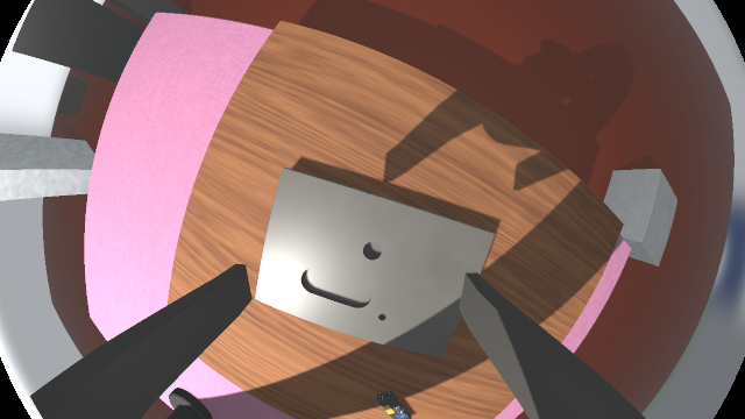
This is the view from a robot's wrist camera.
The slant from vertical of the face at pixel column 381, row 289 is 90 degrees.
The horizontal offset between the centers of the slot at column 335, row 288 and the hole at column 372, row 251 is 0.05 m.
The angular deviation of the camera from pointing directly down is 6 degrees.
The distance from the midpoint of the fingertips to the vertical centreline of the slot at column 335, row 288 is 0.05 m.
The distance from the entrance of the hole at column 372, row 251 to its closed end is 0.01 m.
